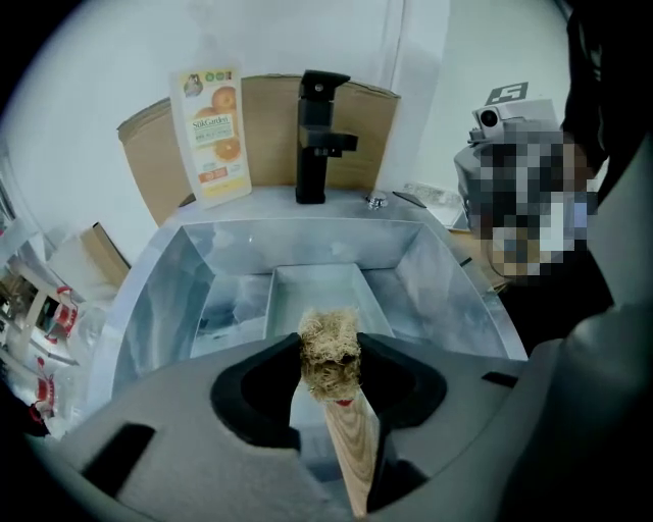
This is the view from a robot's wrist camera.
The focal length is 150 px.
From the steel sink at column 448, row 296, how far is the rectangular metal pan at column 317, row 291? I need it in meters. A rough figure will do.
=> ~0.22m
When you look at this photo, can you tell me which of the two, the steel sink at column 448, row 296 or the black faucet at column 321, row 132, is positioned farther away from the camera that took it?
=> the steel sink
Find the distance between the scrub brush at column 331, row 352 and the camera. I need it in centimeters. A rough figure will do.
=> ~8cm
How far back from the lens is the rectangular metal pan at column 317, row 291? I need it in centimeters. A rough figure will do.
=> ~29cm
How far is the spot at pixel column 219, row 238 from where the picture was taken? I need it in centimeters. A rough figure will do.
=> ~22cm
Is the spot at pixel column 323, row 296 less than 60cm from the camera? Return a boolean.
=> true
